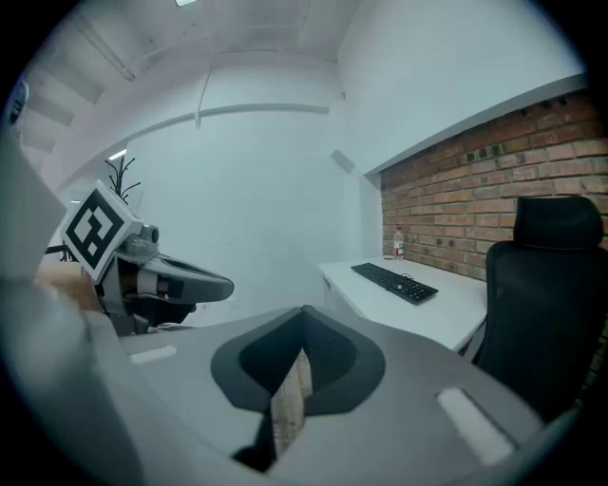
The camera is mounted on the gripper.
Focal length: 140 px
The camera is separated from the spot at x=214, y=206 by 107.3 centimetres.
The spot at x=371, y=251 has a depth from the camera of 112.4 centimetres.
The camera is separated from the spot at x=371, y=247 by 112.1 centimetres.
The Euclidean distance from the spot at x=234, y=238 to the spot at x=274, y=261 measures 38.1 centimetres.
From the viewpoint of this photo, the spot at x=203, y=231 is 107.7 centimetres away.
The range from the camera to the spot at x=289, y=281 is 121.0 centimetres.
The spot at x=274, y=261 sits 117.7 centimetres from the camera.
